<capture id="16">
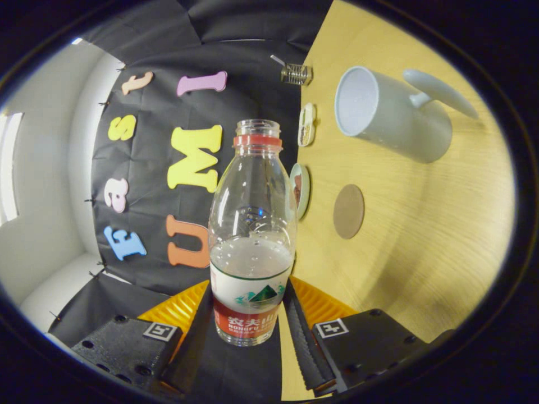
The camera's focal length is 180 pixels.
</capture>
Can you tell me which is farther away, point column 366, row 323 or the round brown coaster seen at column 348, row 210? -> The round brown coaster seen at column 348, row 210
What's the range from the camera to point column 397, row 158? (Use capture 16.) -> 8 in
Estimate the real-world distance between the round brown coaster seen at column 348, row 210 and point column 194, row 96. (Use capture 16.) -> 37 in
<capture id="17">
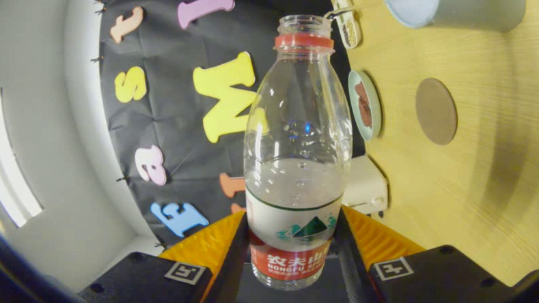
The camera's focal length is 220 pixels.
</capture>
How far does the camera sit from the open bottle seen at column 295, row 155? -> 4 in
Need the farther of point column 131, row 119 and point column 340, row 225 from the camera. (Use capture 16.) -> Point column 131, row 119
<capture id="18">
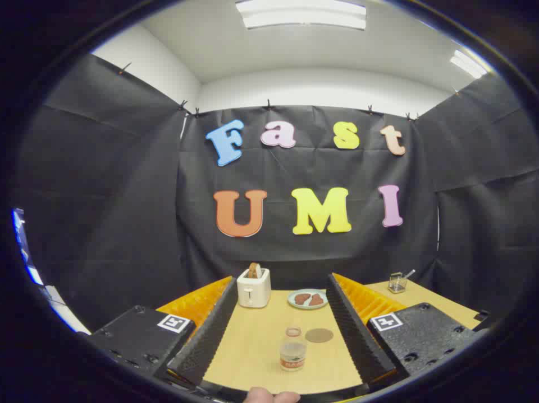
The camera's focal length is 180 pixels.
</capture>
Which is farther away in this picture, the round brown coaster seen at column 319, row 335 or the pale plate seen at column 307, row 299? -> The pale plate
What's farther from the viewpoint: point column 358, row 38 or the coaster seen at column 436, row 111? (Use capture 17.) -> Point column 358, row 38
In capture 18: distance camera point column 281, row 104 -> 50 in
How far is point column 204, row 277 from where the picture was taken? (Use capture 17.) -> 3 in
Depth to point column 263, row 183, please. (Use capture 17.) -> 4 in
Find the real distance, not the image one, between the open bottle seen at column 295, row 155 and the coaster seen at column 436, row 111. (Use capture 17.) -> 10 in
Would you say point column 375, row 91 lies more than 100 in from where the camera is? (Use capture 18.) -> No
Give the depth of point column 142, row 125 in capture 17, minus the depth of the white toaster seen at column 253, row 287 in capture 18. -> 16 in
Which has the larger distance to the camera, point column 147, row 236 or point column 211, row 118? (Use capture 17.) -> Point column 147, row 236
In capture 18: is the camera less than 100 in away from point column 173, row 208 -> Yes
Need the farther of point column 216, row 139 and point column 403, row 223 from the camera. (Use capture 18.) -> Point column 216, row 139
